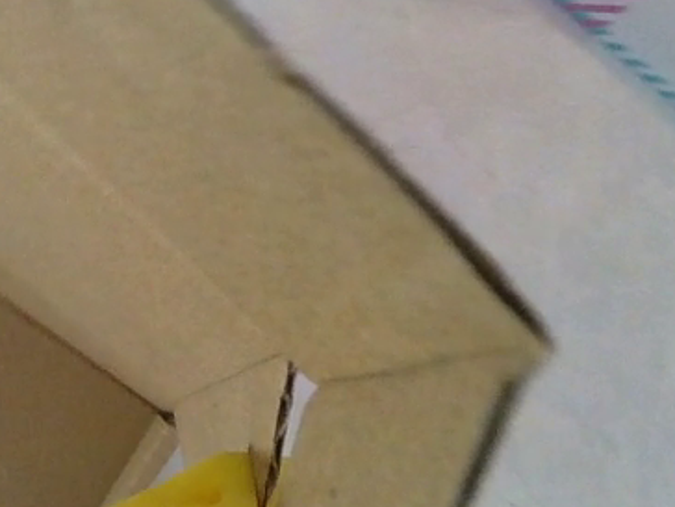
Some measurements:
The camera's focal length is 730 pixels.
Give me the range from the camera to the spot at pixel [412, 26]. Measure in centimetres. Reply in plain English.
Seen from the camera, the spot at pixel [412, 26] lies at a depth of 34.2 centimetres.
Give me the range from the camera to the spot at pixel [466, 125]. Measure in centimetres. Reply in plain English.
Seen from the camera, the spot at pixel [466, 125] lies at a depth of 33.5 centimetres.
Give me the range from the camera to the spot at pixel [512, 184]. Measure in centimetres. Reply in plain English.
Seen from the camera, the spot at pixel [512, 184] lies at a depth of 33.3 centimetres.
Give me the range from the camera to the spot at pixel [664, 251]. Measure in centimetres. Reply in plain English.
Seen from the camera, the spot at pixel [664, 251] lies at a depth of 34.7 centimetres.
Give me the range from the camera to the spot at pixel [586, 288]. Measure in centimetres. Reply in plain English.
Seen from the camera, the spot at pixel [586, 288] lies at a depth of 32.9 centimetres.
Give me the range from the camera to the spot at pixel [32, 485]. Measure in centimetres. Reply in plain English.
Seen from the camera, the spot at pixel [32, 485] lies at a depth of 23.5 centimetres.
